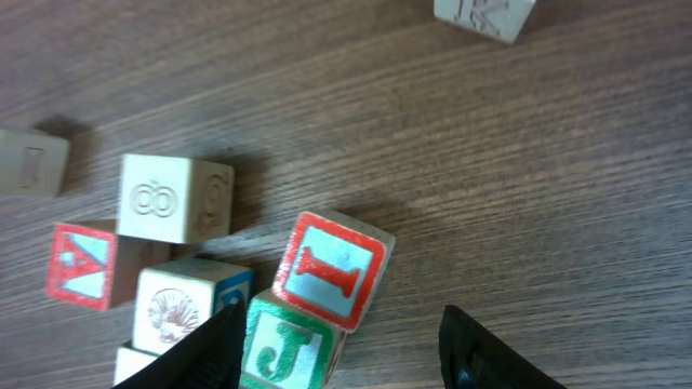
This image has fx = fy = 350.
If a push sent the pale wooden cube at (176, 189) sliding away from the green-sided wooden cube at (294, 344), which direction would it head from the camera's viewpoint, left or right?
Left

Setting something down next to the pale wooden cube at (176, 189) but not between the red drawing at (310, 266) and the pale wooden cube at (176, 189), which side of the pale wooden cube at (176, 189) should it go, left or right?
Left

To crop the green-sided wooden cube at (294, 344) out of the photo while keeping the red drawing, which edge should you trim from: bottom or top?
Bottom

